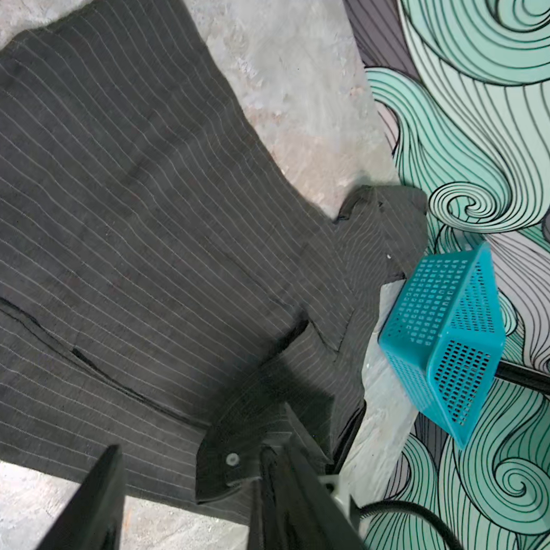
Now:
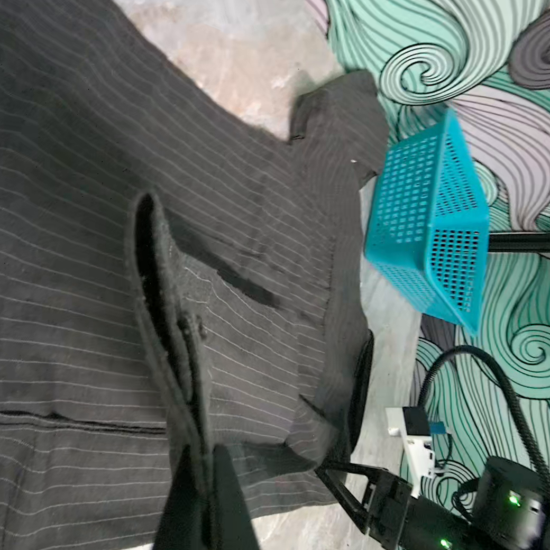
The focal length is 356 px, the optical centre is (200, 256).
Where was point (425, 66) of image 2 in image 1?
[471, 201]
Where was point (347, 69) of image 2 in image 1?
[404, 183]
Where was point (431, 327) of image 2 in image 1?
[424, 427]
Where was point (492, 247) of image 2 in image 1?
[499, 373]
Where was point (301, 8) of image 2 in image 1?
[377, 128]
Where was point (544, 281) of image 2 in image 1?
[542, 421]
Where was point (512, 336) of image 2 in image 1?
[499, 462]
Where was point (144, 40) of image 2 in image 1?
[247, 125]
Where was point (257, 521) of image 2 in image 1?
[218, 530]
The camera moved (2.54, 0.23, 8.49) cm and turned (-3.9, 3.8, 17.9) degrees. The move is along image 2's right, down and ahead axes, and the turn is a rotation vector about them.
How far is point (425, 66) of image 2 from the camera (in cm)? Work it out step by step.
Same point in image 1: (471, 201)
Lens distortion: small, but non-square pixels can throw off triangulation
Depth ≈ 51.2 cm
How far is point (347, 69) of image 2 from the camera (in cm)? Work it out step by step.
Same point in image 1: (404, 183)
Lens distortion: small, but non-square pixels can throw off triangulation
Depth ≈ 55.0 cm
